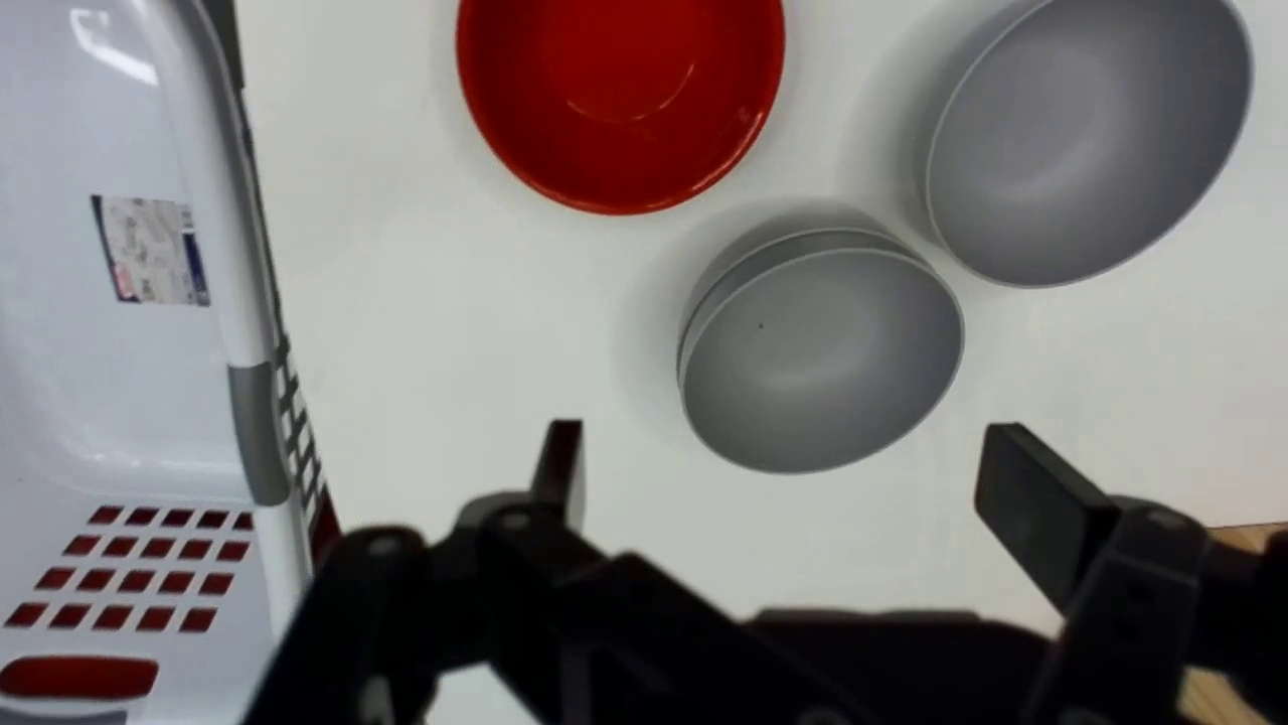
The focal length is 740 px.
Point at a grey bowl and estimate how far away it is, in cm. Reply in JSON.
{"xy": [825, 335], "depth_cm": 51.0}
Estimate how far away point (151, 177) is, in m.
0.713
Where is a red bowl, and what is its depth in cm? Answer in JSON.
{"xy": [619, 87], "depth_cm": 42.6}
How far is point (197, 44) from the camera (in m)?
0.406
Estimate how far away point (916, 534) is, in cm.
64.3
